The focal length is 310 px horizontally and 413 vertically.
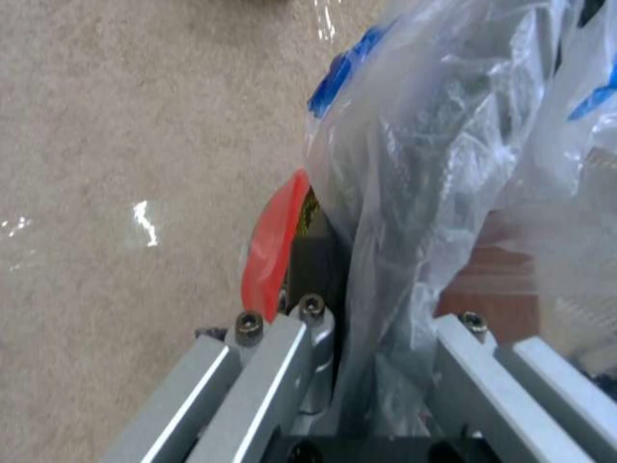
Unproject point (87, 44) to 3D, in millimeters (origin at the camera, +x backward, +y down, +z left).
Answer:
(-376, -168, 267)

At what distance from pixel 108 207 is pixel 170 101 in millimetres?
123

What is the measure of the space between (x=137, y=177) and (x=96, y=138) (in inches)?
2.25

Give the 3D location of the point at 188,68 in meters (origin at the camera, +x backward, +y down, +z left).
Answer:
(-0.408, -0.158, 0.156)

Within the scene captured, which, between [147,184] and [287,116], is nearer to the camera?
[147,184]

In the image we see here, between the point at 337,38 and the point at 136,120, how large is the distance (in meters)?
0.293

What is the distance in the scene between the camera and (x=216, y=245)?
39.6 centimetres

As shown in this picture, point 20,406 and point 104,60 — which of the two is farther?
point 104,60

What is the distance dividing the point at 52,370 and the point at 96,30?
30.1 centimetres

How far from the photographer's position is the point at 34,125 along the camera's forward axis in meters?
0.353

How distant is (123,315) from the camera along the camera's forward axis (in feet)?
1.171

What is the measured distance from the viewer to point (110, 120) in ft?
1.231

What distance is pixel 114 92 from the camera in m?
0.380

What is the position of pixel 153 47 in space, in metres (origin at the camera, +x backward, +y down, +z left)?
(-0.399, -0.175, 0.197)

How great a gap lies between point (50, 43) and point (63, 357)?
0.273 metres

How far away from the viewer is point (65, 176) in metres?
0.356

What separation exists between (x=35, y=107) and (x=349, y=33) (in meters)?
0.412

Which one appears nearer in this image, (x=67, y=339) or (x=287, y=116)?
(x=67, y=339)

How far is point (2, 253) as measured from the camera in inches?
13.09

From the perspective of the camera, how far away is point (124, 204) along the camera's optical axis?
1.215 feet

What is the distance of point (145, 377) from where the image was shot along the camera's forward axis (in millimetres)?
357
